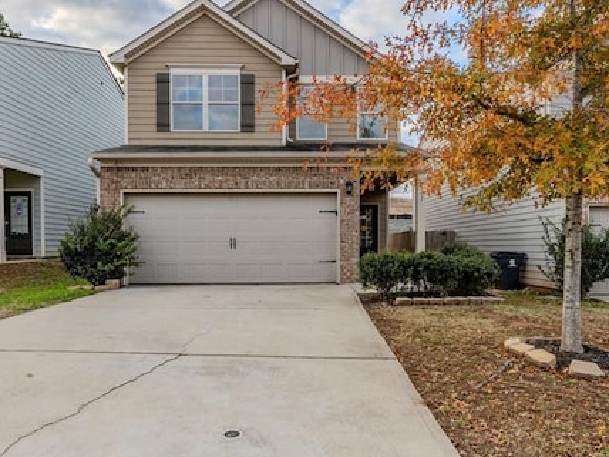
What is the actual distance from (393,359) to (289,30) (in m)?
10.9

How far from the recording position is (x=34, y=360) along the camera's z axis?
15.2ft

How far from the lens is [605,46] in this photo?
176 inches

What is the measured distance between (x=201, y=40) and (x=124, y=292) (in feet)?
22.0

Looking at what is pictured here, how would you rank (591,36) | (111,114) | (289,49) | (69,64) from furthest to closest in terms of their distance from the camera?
(111,114) > (69,64) > (289,49) > (591,36)

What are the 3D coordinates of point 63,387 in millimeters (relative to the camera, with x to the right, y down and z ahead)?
(-2116, 1404, 3872)

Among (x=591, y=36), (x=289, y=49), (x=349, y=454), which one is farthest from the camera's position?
(x=289, y=49)

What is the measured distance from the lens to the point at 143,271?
430 inches

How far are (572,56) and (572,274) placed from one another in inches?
90.2

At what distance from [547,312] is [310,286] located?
5.00 meters

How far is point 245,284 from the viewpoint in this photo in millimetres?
10862

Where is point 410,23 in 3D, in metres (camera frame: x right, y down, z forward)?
(1.20, -2.29, 5.01)

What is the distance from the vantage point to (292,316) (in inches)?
272

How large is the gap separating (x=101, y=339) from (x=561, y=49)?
6.12 metres

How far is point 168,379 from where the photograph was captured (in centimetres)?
408

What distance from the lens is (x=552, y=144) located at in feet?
12.8

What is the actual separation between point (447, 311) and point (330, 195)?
4.41 metres

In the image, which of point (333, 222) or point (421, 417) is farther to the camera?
point (333, 222)

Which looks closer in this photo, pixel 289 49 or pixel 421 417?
pixel 421 417

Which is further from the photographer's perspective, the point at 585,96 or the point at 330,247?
the point at 330,247

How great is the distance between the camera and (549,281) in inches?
398

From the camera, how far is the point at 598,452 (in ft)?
9.16

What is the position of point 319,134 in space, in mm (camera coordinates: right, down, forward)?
(422, -2573, 12243)
